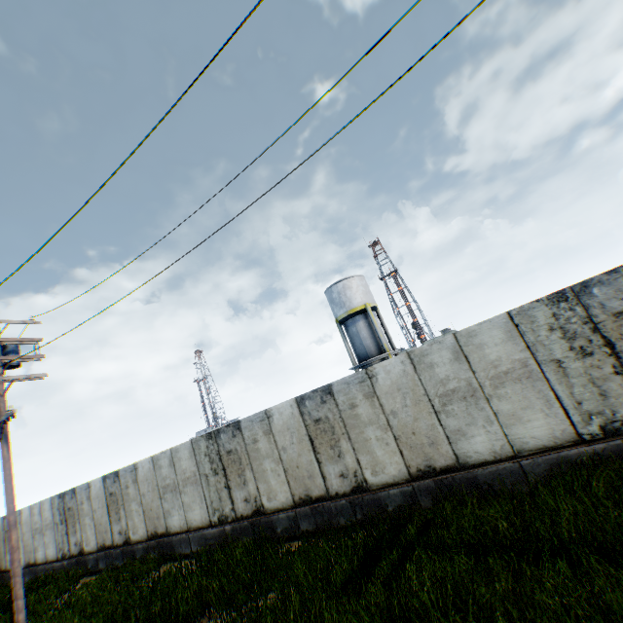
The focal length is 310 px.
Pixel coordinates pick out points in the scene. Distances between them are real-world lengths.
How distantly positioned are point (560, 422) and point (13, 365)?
1539 centimetres

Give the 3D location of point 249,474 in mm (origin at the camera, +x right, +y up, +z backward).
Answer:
(-2008, -5296, -10117)

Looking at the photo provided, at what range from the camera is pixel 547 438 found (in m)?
6.53

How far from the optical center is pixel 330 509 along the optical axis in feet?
28.4

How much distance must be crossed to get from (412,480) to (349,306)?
66.8ft

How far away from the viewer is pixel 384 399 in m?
8.21

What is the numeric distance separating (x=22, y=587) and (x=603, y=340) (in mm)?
15026

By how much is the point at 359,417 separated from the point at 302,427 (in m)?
1.89

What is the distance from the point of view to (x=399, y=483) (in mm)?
7871

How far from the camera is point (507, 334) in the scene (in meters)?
7.01

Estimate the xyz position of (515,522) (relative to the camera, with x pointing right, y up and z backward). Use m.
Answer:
(3.43, -3.54, -5.24)

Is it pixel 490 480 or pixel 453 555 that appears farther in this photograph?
pixel 490 480

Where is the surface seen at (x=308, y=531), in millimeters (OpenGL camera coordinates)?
(-97, -6298, -8898)

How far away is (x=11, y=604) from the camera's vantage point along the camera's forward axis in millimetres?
12203

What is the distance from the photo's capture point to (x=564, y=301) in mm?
6566

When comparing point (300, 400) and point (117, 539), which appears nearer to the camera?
point (300, 400)

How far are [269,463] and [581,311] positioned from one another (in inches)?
356

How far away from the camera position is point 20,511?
17.4 m

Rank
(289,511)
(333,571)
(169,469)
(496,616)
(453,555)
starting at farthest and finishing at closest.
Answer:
(169,469), (289,511), (333,571), (453,555), (496,616)

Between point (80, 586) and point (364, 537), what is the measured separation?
12.5m

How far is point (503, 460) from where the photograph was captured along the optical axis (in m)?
6.86

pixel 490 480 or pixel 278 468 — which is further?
pixel 278 468

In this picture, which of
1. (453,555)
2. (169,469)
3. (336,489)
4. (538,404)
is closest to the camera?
(453,555)
